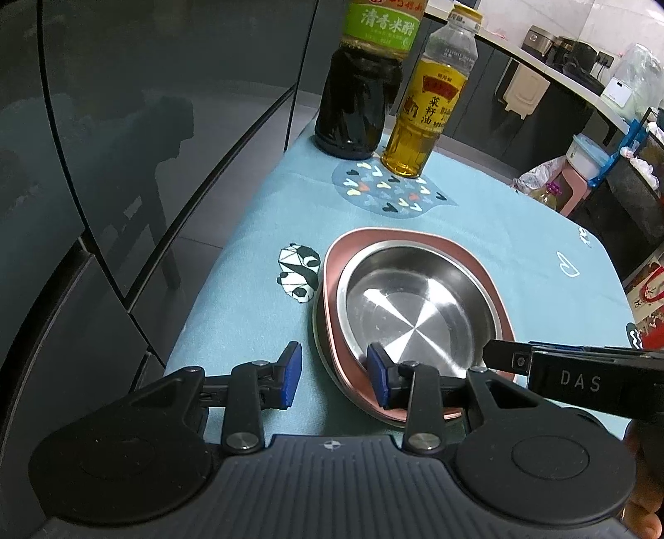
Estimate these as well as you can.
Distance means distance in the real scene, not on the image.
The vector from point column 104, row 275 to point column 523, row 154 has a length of 198.3cm.
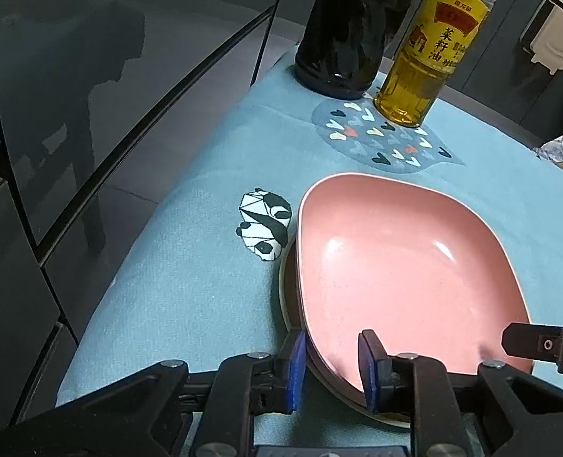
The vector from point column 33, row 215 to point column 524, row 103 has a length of 188.3cm.
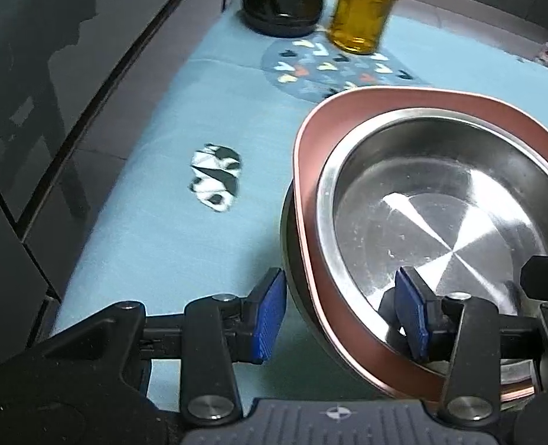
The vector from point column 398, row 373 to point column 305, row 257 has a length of 4.7cm.
